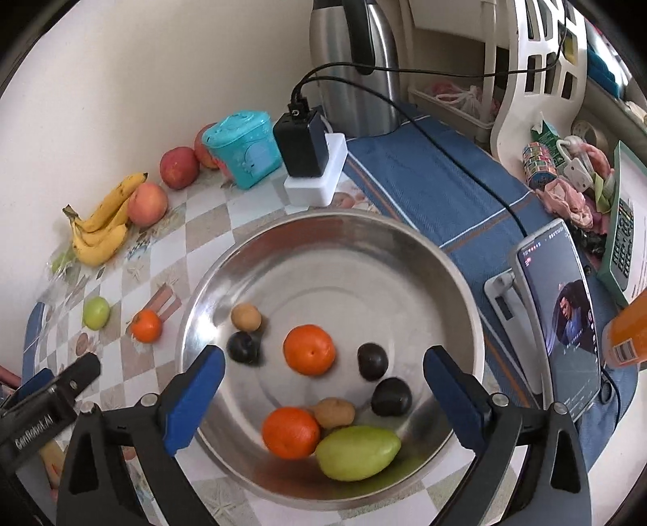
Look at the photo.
object width the orange fruit @ x=308, y=347 (cm) = 3.7
distance between the teal box @ x=243, y=141 and the steel bowl @ x=356, y=274 (cm) = 20.4
